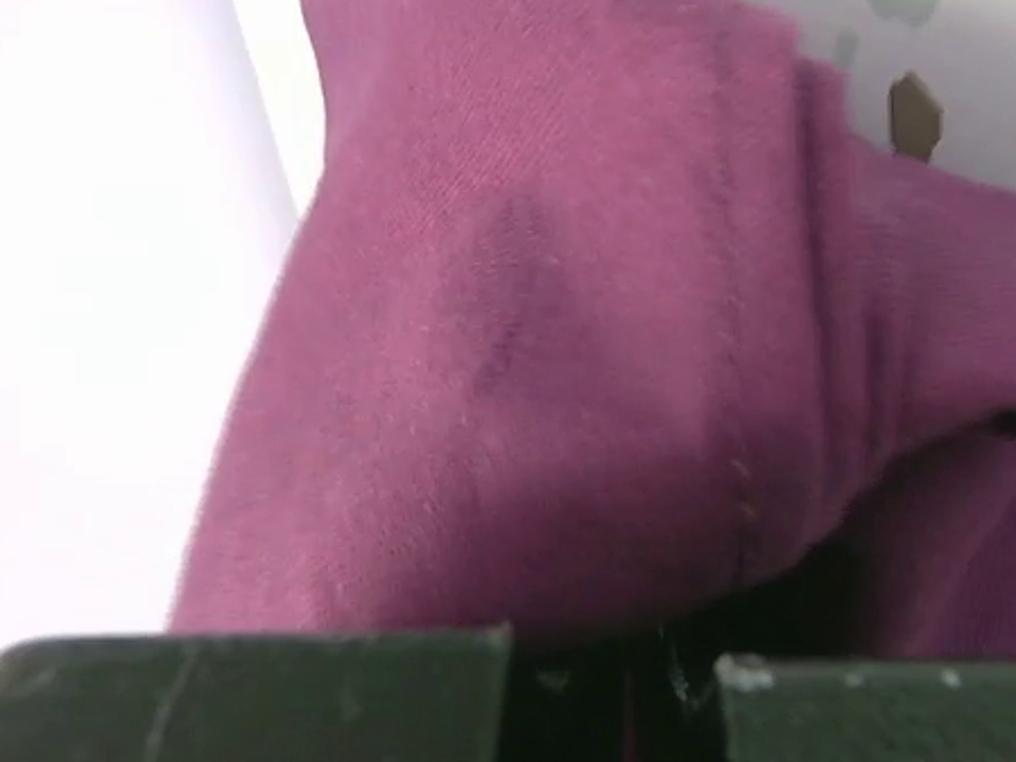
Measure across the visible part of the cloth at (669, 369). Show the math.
Actual span ≈ 6.3 cm
Endpoints: (616, 632), (745, 5)
Apparent span = √((745 − 616)² + (632 − 5)²) = 640 px
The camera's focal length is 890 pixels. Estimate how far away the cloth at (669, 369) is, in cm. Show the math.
Distance = focal length × actual span ÷ apparent span = 890 × 6.3 ÷ 640 = 8.8 cm
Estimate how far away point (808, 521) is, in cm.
7.7
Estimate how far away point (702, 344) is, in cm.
7.7
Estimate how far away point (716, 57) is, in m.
0.087
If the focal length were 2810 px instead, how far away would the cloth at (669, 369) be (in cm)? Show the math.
Distance = focal length × actual span ÷ apparent span = 2810 × 6.3 ÷ 640 = 27.7 cm
